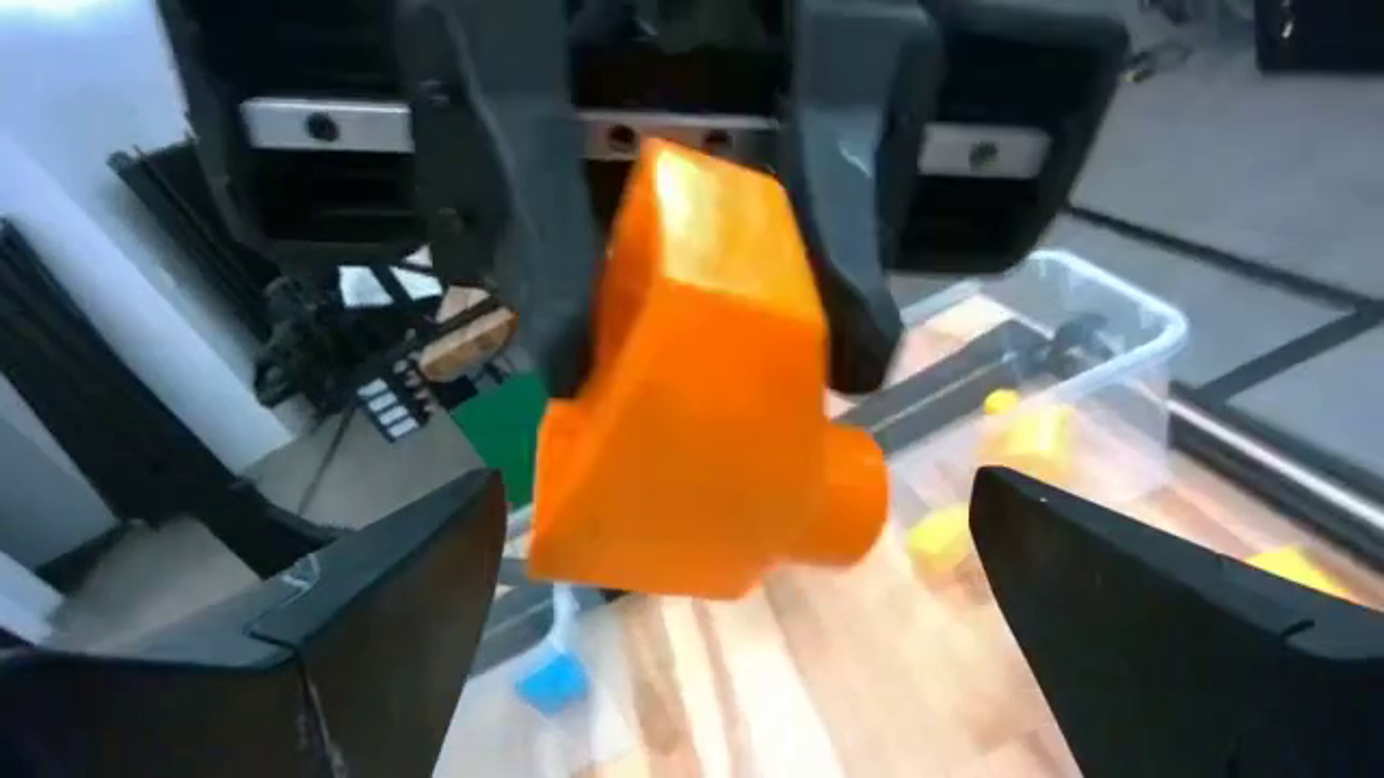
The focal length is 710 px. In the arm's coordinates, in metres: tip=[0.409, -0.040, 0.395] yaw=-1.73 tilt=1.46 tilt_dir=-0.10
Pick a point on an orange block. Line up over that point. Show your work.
Orange block: pixel (708, 483)
Spot straight below the gripper: (757, 503)
Error right in the picture ≈ -0.001 m
Error up in the picture ≈ -0.016 m, ignoring height (the point only appears above the landing spot because of the viewpoint)
Picture right, in the arm's axes = (cos(yaw), sin(yaw)) = (cos(-1.73), sin(-1.73)) = (-0.159, -0.987)
Picture up, in the arm's axes = (-sin(yaw), cos(yaw)) = (0.987, -0.159)
Move = error right × picture right + error up × picture up = -0.001 × (-0.159, -0.987) + (-0.016) × (0.987, -0.159) = (-0.016, 0.004) m
Target = tip + move = (0.409, -0.040) + (-0.016, 0.004) = (0.393, -0.036) m
Length of the move = √((-0.016)² + 0.004²) = 0.016 m
Lined up before the move (within 0.02 m)? 0.016 < 0.02, so yes
